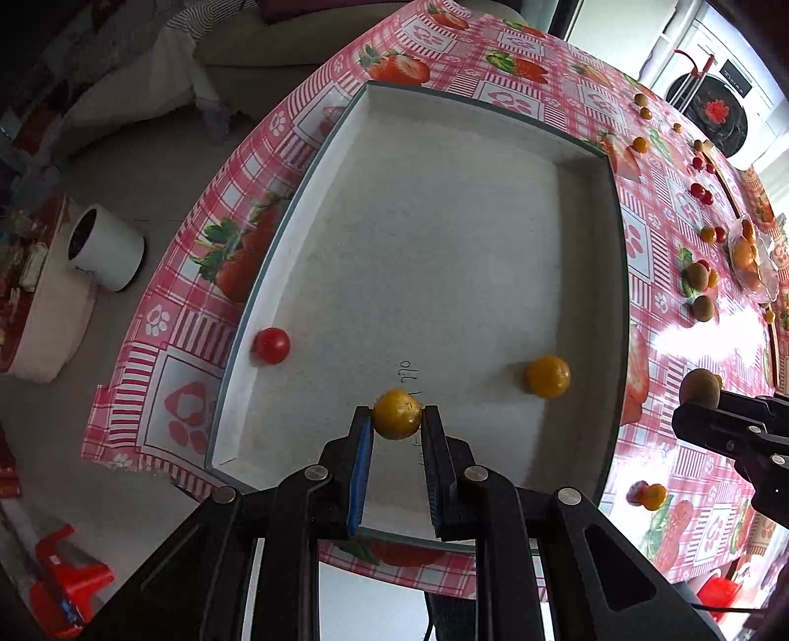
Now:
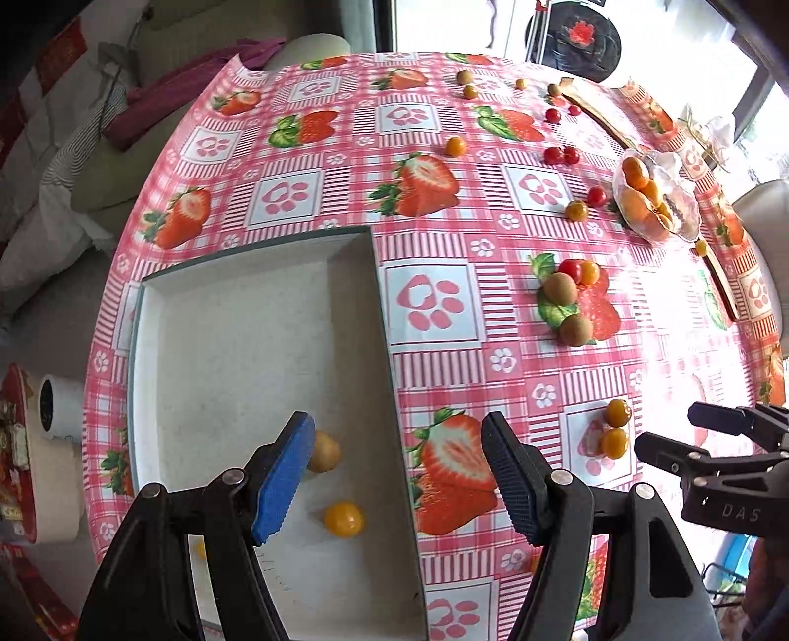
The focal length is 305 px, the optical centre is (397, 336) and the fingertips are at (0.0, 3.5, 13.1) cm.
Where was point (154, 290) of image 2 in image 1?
[369, 98]
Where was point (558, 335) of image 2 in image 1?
[690, 307]
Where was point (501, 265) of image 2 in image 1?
[664, 239]
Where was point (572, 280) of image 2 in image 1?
[707, 274]
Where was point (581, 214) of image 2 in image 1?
[710, 239]
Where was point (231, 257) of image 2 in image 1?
[474, 107]
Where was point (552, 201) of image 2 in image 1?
[693, 220]
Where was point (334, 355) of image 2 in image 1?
[559, 232]
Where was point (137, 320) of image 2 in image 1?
[350, 107]
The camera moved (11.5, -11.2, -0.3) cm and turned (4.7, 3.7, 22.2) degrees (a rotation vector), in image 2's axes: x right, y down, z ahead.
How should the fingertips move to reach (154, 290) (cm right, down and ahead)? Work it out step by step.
Match in image 1: (369, 98)
Lens distortion: too large to triangulate
Estimated depth ≈ 20.7 cm
Right of the camera ≈ -21.8 cm
Down from the camera ≈ -4.2 cm
Offset = (right, down, depth) − fingertips = (-21.8, -4.2, 20.7) − (0.0, 3.5, 13.1) = (-21.8, -7.7, 7.6) cm
Between the fingers? no
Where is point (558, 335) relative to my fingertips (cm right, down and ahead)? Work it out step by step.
Match in image 1: (690, 307)
Lens distortion: too large to triangulate
Estimated depth ≈ 21.3 cm
Right of the camera ≈ 12.5 cm
Down from the camera ≈ -0.1 cm
Offset = (right, down, depth) − fingertips = (12.5, -0.1, 21.3) − (0.0, 3.5, 13.1) = (12.5, -3.6, 8.2) cm
Between the fingers? no
